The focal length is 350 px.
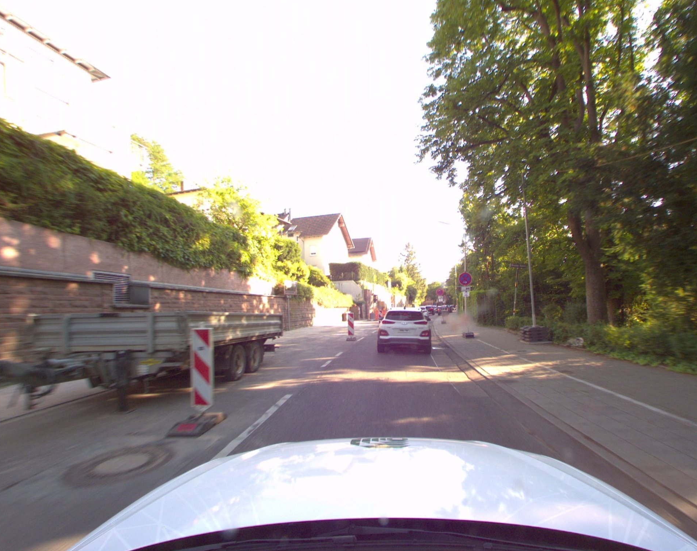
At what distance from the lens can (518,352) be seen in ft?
32.6

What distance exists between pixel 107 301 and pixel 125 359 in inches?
238

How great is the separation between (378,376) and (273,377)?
234 cm

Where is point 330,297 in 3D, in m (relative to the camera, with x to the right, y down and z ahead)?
(-1.62, 2.16, 34.85)

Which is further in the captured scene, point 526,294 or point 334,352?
point 526,294

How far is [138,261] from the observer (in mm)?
12744

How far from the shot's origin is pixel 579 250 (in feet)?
41.2

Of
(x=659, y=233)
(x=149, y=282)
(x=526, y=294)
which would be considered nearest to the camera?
(x=659, y=233)

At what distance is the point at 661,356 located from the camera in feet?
22.3

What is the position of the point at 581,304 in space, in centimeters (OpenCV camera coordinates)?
(951, 116, 1364)

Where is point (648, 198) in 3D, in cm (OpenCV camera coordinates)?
(612, -156, 690)

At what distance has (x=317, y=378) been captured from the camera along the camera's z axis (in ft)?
24.4

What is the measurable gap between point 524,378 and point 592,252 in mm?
8429

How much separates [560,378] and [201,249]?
15.0m

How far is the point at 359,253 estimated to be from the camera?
6885cm

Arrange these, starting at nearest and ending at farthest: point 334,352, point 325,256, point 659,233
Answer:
point 659,233 < point 334,352 < point 325,256

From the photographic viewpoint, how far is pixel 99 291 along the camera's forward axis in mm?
10276

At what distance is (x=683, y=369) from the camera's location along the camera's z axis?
19.7 ft

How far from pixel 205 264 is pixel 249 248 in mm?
5432

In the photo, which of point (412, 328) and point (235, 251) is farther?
point (235, 251)

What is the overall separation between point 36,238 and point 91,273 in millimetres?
1695

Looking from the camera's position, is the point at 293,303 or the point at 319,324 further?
the point at 319,324

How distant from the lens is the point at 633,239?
748cm
